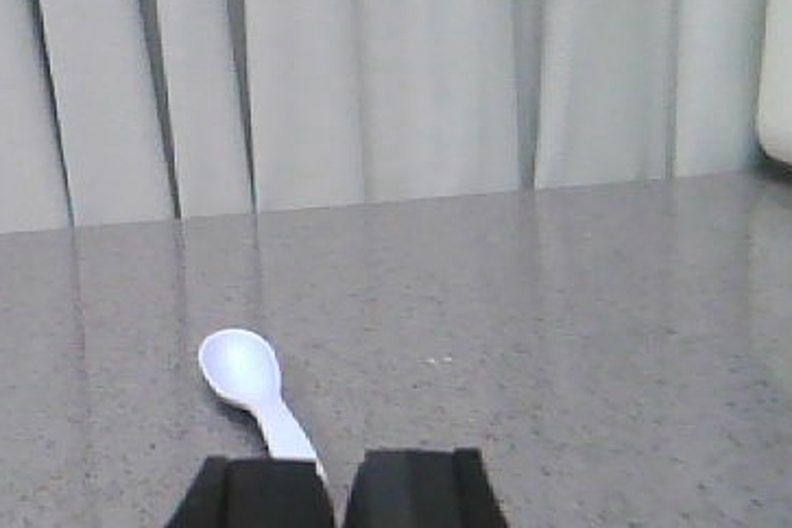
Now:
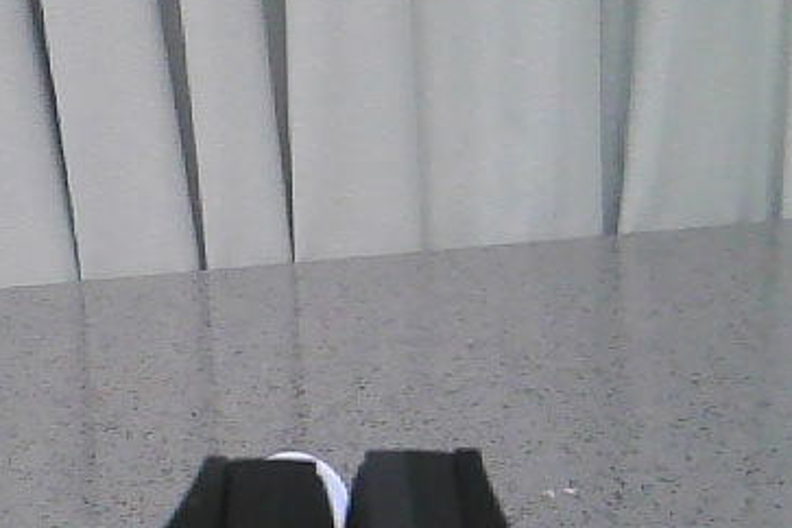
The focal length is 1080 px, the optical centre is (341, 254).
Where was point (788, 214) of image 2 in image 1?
[679, 172]
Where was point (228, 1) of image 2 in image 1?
out of view
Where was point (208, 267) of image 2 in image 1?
[182, 216]
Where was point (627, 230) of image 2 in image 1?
[541, 185]
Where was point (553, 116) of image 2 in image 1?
[475, 87]
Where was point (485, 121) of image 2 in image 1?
[418, 91]
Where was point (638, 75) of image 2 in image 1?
[548, 52]
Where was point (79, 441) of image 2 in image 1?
[72, 335]
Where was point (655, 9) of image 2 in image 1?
out of view
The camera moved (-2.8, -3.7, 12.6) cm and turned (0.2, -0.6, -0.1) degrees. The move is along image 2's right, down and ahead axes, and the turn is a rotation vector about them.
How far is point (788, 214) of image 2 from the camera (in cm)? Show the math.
Same point in image 1: (679, 172)
Lens distortion: small
Without the rotation = (679, 172) rotated by (-0.2, 0.6, 0.1) degrees = (692, 176)
Shift in x = 692 - 788 = -96 px
Pixels from centre = 692 - 341 = 351 px
Depth = (focal length * move right - pixels from centre * move ahead) / shift = (1080 * (-2.8) - 351 * 12.6) / (-96) = (-3024 - 4422.6) / (-96) = -7446.6 / (-96) = 77.6 cm
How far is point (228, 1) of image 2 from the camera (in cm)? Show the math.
Same point in image 1: out of view, so can't triangulate
Depth ≈ 67.6 cm
